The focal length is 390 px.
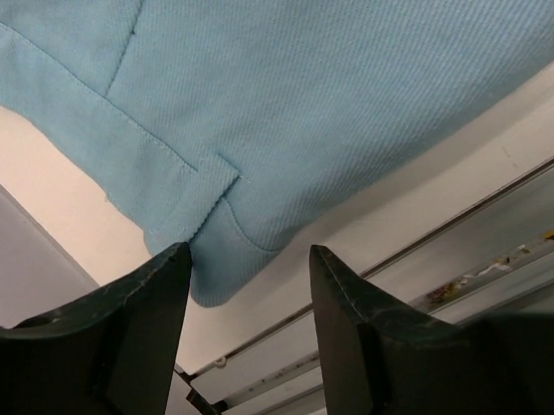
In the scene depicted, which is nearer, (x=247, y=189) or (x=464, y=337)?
(x=464, y=337)

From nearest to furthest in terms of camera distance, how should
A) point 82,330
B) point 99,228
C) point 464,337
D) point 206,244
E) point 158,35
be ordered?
point 464,337 < point 82,330 < point 158,35 < point 206,244 < point 99,228

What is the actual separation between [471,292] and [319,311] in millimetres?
78

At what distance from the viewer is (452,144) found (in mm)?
131

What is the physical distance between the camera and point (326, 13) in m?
0.10

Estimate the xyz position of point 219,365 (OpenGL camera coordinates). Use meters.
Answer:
(-0.034, -0.093, -0.227)

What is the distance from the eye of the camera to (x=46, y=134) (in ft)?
0.54

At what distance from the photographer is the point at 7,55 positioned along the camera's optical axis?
0.15 m

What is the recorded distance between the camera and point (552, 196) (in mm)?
131

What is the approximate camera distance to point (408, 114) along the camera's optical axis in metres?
0.10

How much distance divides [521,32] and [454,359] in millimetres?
82

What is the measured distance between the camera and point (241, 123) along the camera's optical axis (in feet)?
0.41

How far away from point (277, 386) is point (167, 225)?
0.401 ft

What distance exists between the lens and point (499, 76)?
0.10m

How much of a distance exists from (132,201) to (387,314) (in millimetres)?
114

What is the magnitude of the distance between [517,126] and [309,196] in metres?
0.07

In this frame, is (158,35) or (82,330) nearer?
(82,330)

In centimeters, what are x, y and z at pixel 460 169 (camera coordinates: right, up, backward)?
(6.2, 1.3, -13.4)

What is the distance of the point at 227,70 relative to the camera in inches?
4.62

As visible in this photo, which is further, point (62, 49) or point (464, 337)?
point (62, 49)

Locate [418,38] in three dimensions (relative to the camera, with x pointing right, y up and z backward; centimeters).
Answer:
(3.4, 4.1, -9.6)

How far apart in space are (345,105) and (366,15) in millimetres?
23

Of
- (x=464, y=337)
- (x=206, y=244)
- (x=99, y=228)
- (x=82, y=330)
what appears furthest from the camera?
(x=99, y=228)
